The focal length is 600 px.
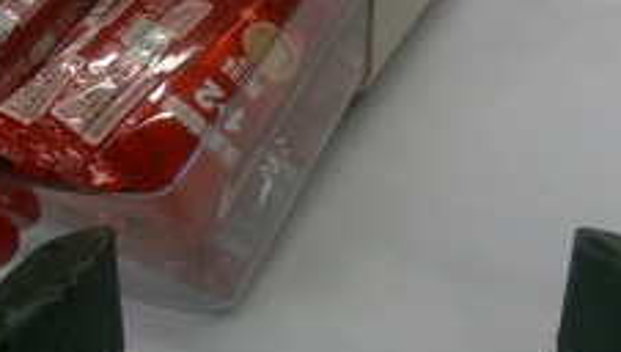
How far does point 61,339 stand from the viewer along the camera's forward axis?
0.072m

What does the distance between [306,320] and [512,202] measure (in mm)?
81

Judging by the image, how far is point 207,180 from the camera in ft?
0.447

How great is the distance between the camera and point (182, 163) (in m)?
0.138

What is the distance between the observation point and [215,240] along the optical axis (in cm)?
14.9

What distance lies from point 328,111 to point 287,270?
0.052m

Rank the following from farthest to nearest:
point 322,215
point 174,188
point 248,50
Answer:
point 322,215 → point 248,50 → point 174,188

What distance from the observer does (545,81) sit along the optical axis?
0.816ft

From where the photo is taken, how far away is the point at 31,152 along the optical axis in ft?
0.491

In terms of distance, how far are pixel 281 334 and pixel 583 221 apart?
0.103 meters

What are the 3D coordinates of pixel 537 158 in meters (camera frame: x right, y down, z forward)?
(0.080, -0.006, 0.215)

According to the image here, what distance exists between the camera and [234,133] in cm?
14.5

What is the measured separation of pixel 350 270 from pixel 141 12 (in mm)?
99

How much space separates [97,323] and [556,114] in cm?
19.9

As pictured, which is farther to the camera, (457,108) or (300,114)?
(457,108)

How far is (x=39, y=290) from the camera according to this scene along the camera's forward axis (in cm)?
7.1

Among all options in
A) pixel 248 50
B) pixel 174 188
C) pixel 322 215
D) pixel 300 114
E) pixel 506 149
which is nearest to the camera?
pixel 174 188

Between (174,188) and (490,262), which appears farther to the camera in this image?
(490,262)

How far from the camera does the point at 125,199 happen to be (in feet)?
0.406

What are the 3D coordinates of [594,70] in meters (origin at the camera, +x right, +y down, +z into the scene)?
(0.116, -0.043, 0.253)

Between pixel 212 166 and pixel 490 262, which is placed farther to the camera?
pixel 490 262

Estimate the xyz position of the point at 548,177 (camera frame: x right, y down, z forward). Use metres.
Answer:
(0.081, 0.001, 0.207)
